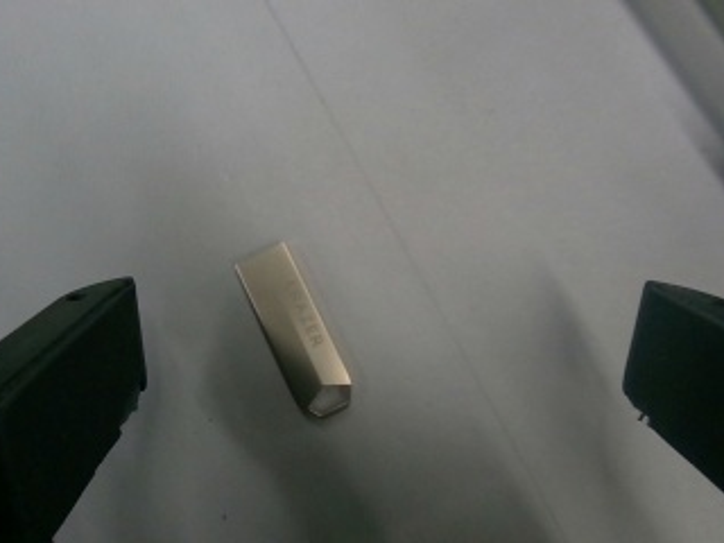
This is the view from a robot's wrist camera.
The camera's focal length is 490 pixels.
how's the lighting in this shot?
Dim, with soft shadows
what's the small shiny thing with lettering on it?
It looks like a metal USB stick.
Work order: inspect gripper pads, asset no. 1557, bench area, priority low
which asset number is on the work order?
1557
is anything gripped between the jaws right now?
No, the gripper is open and empty
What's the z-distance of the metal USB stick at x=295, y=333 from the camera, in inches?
4.3
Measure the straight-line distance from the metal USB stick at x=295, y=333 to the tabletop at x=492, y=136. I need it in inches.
2.6
